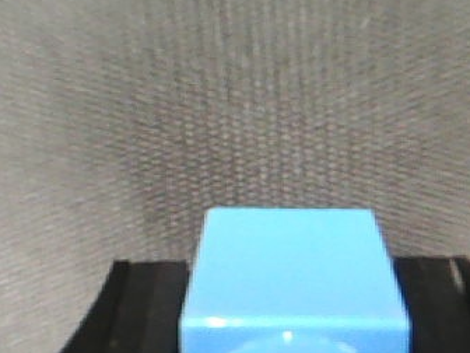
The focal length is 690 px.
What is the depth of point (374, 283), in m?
0.091
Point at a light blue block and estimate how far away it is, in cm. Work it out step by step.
Position in the image: (295, 322)
Edge pixels: (181, 345), (407, 345)
Apparent size = 407 − 181 = 226 px
True size ≈ 2.7 cm
Distance from the camera = focal length × true size ÷ apparent size = 690 × 2.7 ÷ 226 = 8.2 cm
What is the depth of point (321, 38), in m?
0.140
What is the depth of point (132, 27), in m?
0.141
